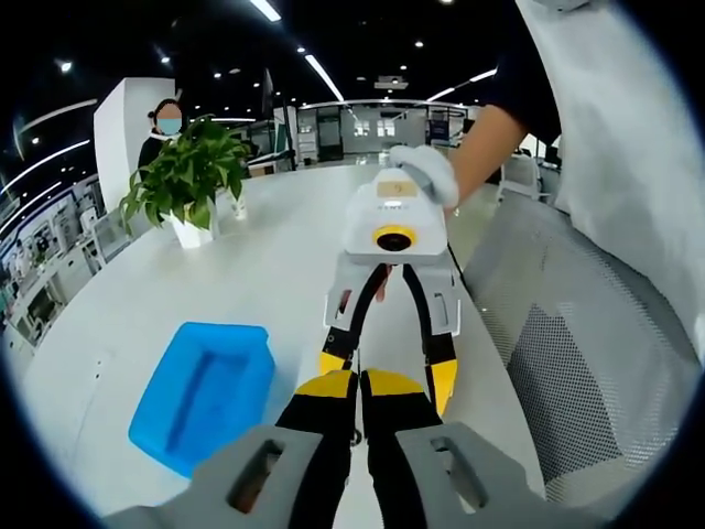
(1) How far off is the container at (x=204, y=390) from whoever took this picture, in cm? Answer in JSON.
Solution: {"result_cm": 19.2}
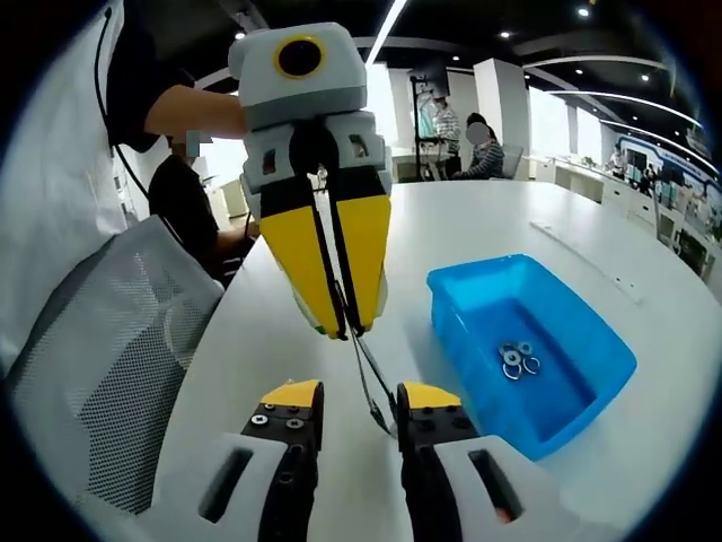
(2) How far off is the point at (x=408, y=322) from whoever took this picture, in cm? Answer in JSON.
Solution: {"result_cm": 22.4}
